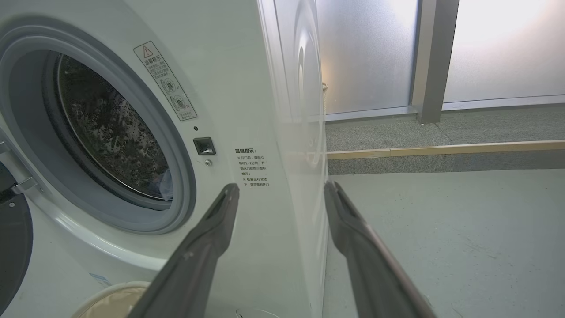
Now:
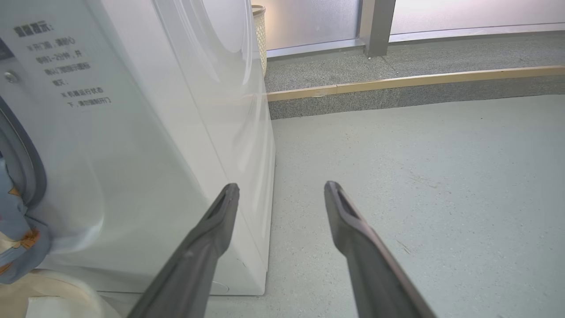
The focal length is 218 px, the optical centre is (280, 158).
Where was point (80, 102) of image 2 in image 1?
[251, 183]
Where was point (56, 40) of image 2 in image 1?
[254, 156]
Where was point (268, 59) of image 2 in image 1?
[326, 122]
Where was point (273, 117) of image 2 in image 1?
[329, 173]
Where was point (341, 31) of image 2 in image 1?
[394, 99]
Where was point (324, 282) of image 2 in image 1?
out of view
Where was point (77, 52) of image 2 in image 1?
[262, 162]
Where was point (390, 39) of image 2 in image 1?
[443, 108]
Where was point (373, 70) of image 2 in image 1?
[426, 136]
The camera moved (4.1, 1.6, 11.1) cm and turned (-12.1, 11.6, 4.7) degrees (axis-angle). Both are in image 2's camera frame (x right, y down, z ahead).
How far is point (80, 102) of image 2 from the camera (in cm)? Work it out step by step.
In image 1: (251, 183)
Lens distortion: too large to triangulate
Estimated depth: about 12.9 cm
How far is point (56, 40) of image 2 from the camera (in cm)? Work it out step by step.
In image 1: (254, 156)
Lens distortion: too large to triangulate
Estimated depth: about 10.5 cm
